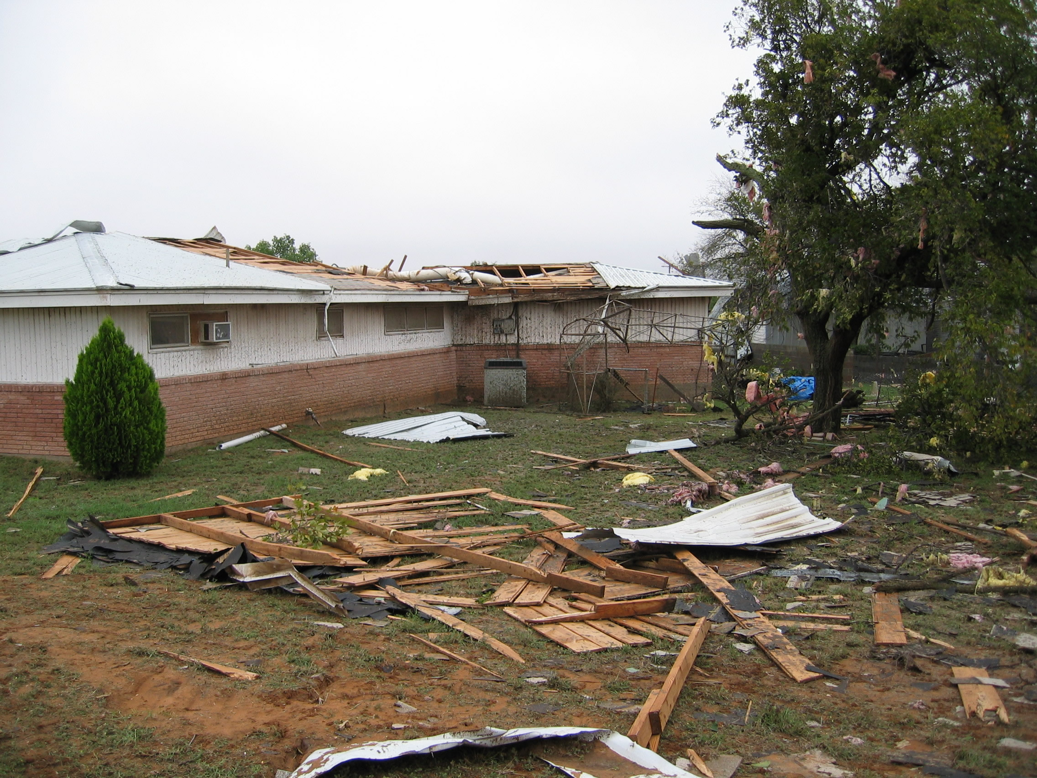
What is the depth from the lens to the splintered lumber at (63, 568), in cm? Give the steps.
Opposite edges: (43, 579), (69, 554)
True size across the line of sight ≈ 33.4 cm
Size in the image = √((69 - 43)² + (579 - 554)²) = 36 px
Focal length ≈ 810 px
Distance from the camera = focal length · true size / size in the image = 810 · 33.4 / 36 = 751.5 cm
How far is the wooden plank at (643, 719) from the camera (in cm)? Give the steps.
Opposite edges: (652, 689), (642, 747)
True size across the line of sight ≈ 32.6 cm
Size in the image = √((652 - 642)² + (747 - 689)²) = 59 px
Distance from the camera = focal length · true size / size in the image = 810 · 32.6 / 59 = 447.6 cm
